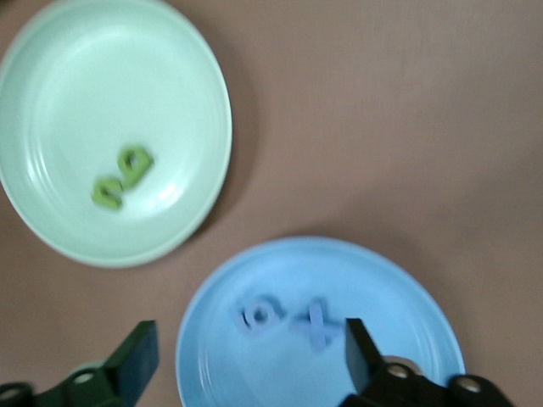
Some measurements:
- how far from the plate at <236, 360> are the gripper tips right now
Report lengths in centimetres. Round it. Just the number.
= 12
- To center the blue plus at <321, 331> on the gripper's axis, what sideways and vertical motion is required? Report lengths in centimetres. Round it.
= right: 5 / down: 4
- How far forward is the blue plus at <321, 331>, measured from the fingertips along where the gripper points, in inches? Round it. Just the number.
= 3
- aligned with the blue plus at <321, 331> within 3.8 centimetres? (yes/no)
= No
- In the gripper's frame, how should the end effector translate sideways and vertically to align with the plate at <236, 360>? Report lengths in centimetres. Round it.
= left: 2 / down: 8
